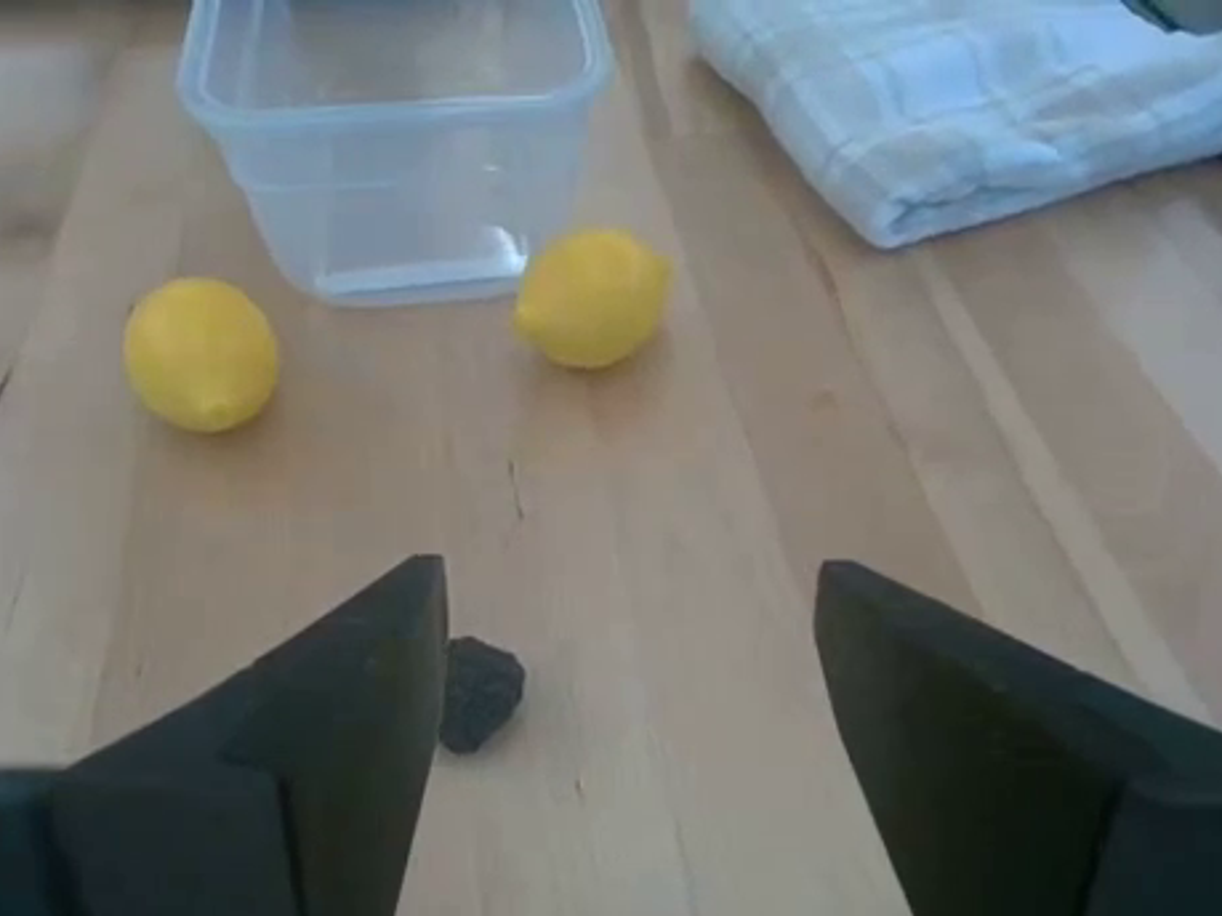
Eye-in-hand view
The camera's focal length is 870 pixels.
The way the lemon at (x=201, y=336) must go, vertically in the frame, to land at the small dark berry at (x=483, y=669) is down.
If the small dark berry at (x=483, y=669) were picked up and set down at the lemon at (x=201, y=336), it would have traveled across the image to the left.
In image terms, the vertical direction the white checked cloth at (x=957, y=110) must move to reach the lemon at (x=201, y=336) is down.
